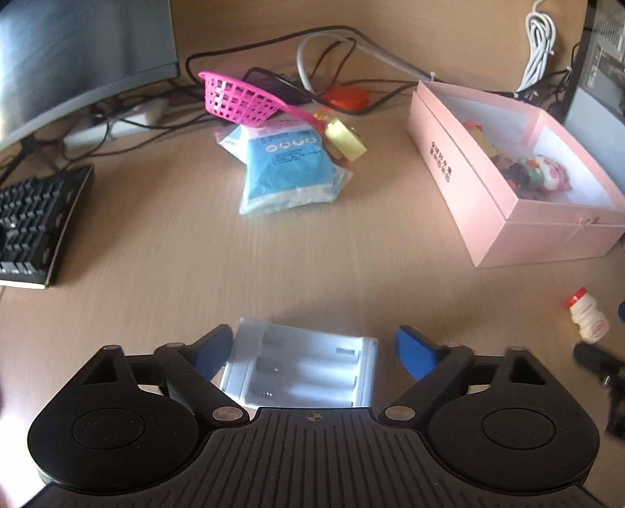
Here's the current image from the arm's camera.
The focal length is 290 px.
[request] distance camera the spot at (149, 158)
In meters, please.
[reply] about 0.280 meters
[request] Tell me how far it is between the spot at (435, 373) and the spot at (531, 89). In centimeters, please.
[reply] about 48.5 centimeters
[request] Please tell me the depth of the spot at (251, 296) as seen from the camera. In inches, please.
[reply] about 7.2 inches
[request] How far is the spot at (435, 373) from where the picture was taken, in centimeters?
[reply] about 8.0 centimeters
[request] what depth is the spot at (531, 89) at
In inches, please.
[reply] about 12.0 inches
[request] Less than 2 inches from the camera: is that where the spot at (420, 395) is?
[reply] nope
